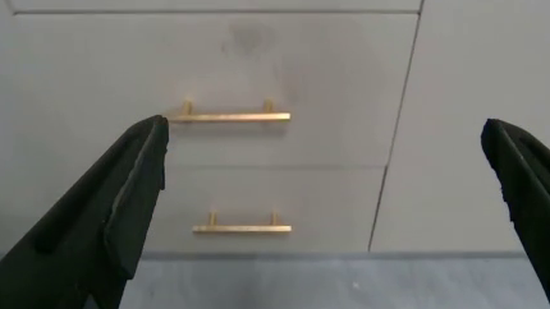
pixel <449, 248> vs pixel <10, 165> farther	pixel <449, 248>
nearer item, pixel <325, 40> vs pixel <448, 261>	pixel <325, 40>
closest to lens, pixel <409, 193> or pixel <494, 295>	pixel <409, 193>
3D distance between pixel <325, 40> and pixel <494, 295>	61.2 cm
depth at pixel <24, 77>	46.3 cm
